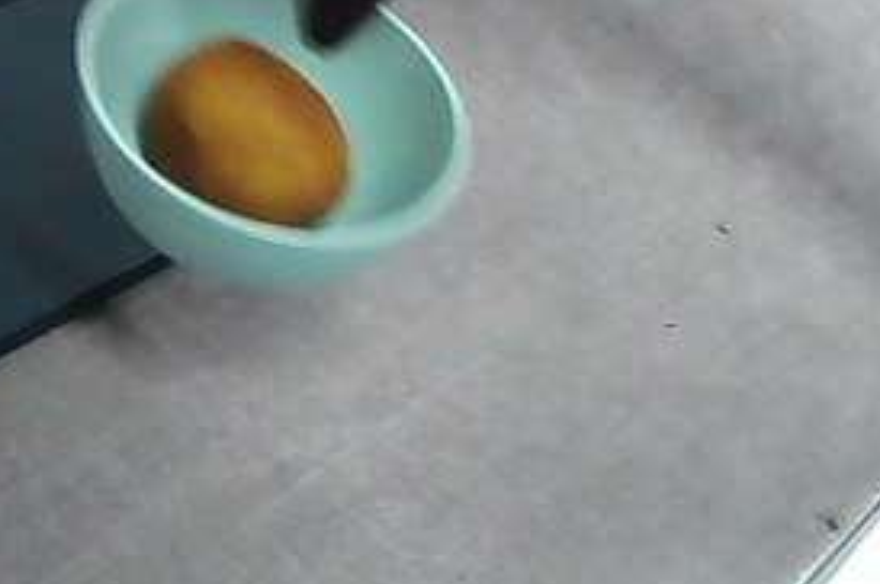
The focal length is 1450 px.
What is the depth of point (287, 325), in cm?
54.1
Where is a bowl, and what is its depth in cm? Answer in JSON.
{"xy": [181, 1], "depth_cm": 51.5}
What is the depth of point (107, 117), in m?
0.489
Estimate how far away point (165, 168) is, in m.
0.505
